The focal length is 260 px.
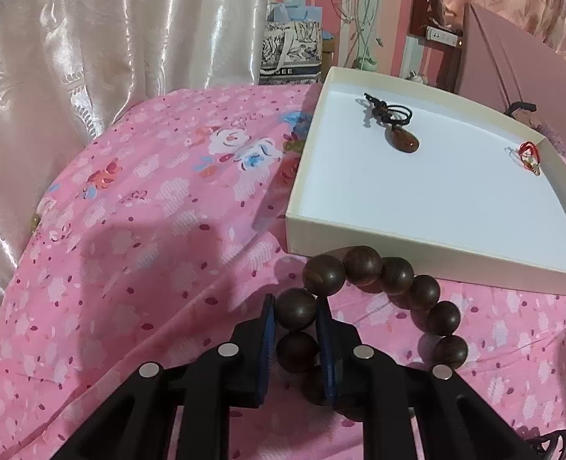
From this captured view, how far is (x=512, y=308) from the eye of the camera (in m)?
0.118

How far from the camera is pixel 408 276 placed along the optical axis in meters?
0.118

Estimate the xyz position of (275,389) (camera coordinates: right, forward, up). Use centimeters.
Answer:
(-0.4, 10.5, -7.4)

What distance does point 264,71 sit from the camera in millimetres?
635

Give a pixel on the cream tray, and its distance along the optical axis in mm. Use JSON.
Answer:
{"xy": [421, 252], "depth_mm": 121}

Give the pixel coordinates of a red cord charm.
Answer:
(528, 155)

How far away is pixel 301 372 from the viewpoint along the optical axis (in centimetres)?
10.5

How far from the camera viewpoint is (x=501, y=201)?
17.5 cm

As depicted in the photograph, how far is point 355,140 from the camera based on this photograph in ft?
0.716

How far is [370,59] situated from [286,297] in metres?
1.175

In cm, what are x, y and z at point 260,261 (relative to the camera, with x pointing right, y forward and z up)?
(-1.3, 14.2, -1.7)

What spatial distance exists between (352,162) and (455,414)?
188 mm

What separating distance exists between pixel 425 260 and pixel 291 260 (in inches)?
2.97

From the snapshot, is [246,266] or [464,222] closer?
[246,266]

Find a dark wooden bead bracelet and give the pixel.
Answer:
(396,274)

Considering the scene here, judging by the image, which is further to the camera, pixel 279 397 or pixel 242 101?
pixel 242 101

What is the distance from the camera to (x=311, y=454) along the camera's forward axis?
0.085 meters

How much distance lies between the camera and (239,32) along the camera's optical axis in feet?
1.463

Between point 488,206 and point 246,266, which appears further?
point 488,206

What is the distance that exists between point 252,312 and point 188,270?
42 mm
